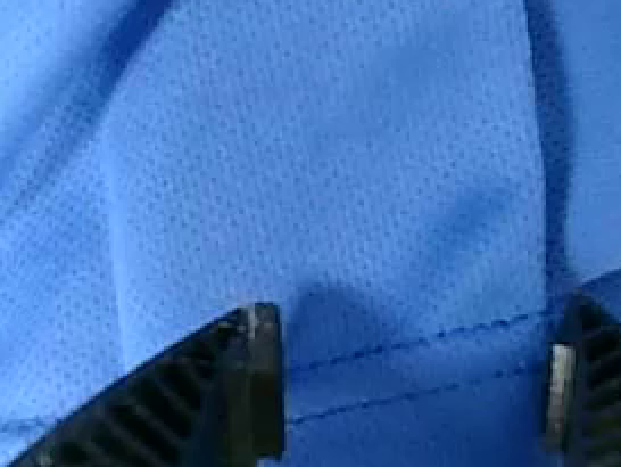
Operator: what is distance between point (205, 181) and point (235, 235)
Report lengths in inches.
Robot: Straight line: 0.3 inches.
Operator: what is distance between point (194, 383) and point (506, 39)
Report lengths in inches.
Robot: Straight line: 2.4 inches.
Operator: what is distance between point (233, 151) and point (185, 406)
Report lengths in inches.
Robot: Straight line: 1.5 inches.
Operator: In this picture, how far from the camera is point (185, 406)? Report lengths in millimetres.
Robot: Around 113 millimetres.
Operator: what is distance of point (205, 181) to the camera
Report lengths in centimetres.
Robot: 13.9 centimetres.
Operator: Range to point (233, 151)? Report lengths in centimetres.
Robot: It's 13.9 centimetres away.
